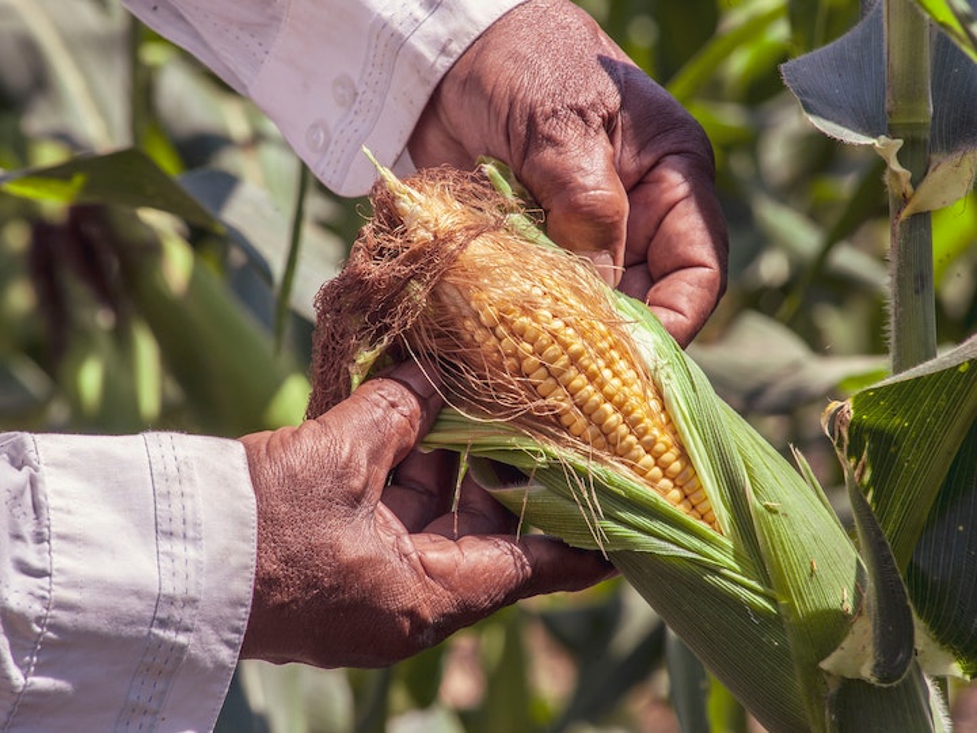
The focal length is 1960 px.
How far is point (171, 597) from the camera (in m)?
0.62
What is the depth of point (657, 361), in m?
0.69
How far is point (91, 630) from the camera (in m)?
0.61
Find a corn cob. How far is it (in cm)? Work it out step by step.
Pixel: (519, 331)
Endpoints: (375, 204), (717, 527)
Size in the image = √((717 − 375)² + (527 − 204)²) = 470 px
Physical size ≈ 16.5 cm
Distance from the camera = focal length × physical size / size in the image = 1960 × 16.5 / 470 = 68.8 cm
